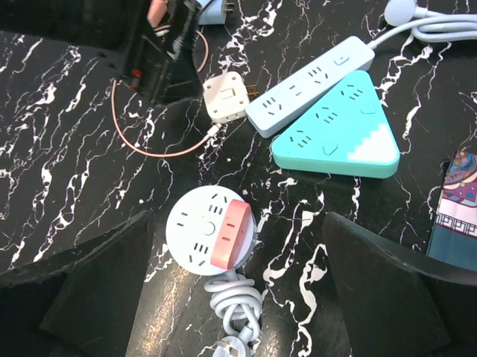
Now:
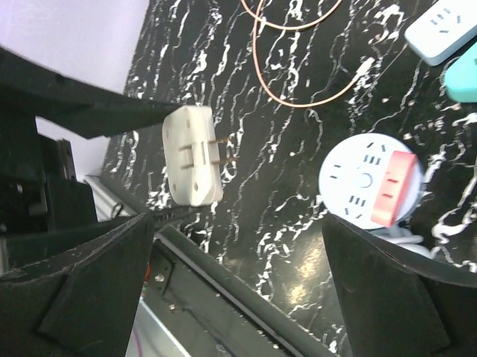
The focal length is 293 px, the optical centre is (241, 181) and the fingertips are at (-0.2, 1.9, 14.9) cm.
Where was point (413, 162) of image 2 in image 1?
[248, 211]
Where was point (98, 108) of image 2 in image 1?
out of view
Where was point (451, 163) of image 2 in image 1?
[276, 216]
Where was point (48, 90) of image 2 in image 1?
out of view
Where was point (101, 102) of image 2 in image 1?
out of view
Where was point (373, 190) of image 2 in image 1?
[215, 237]
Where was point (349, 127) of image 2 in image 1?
[198, 179]
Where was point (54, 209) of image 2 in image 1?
out of view
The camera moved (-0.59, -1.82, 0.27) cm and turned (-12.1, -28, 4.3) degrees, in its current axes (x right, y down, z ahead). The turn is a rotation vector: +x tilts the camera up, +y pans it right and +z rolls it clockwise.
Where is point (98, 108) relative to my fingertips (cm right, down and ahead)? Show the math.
Same point in image 1: out of view, so can't triangulate
Depth by eye ~ 17.4 cm
Right of the camera = (x - centre x) * depth / focal length = (98 - 241) * 17.4 / 293 = -8.5 cm
Down from the camera = (y - centre y) * depth / focal length = (108 - 181) * 17.4 / 293 = -4.3 cm
Offset = (right, down, depth) - fingertips = (-8.5, -4.3, 17.4) - (-0.2, 1.9, 14.9) = (-8.3, -6.2, 2.5) cm
If I closed now, would that point be between the fingertips? no
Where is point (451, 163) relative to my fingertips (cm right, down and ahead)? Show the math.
Same point in image 1: (276, 216)
Lens distortion: small
With the camera's turn undone = (276, 216) rotated by (12.1, 28, -4.3) degrees = (446, 144)
Parallax in y = 144 - 163 = -19 px
Pixels from centre = 144 - 181 = -37 px
Depth = (focal length * move down - pixels from centre * move ahead) / parallax = (293 * (-1.82) - (-37) * 0.27) / (-19) = (-533.26 - (-9.99)) / (-19) = -523.27 / (-19) = 27.5 cm
Right of the camera ~ 20.0 cm
Down from the camera ~ -1.8 cm
Offset = (right, down, depth) - fingertips = (20.0, -1.8, 27.5) - (-0.2, 1.9, 14.9) = (20.2, -3.7, 12.6) cm
If I closed now, would that point be between the fingertips? no
